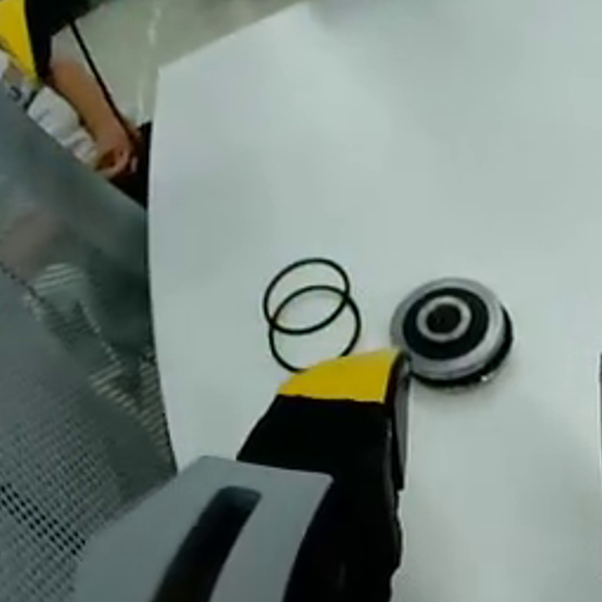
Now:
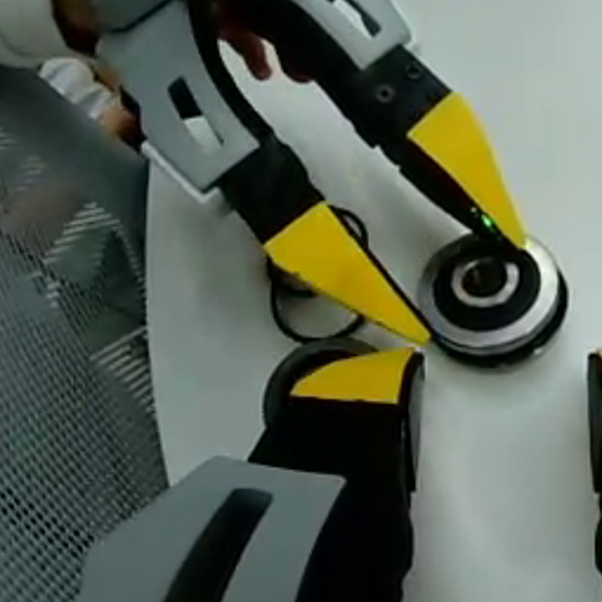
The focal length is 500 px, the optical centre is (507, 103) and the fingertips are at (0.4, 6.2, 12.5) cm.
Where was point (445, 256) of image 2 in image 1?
[412, 298]
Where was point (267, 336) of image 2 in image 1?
[265, 364]
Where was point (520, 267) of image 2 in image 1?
[472, 309]
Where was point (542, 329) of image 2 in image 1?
[492, 359]
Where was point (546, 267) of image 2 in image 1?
[494, 309]
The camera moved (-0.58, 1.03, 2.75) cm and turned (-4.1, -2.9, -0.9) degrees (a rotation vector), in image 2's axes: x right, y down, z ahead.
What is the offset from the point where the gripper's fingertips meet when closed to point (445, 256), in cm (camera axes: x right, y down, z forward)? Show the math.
Same point in image 1: (412, 298)
Lens distortion: too large to triangulate
Depth by eye ≈ 14.3 cm
Right of the camera ≈ -1.9 cm
Down from the camera ≈ 4.5 cm
Offset = (right, down, depth) - fingertips = (-1.9, 4.5, 14.3) - (0.4, 6.2, 12.5) = (-2.3, -1.7, 1.8) cm
Between the fingers? no
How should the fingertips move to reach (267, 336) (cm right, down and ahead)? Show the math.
Same point in image 1: (265, 364)
Lens distortion: too large to triangulate
Depth by eye ≈ 14.7 cm
Right of the camera ≈ -8.4 cm
Down from the camera ≈ 8.2 cm
Offset = (right, down, depth) - fingertips = (-8.4, 8.2, 14.7) - (0.4, 6.2, 12.5) = (-8.8, 2.0, 2.2) cm
Between the fingers? no
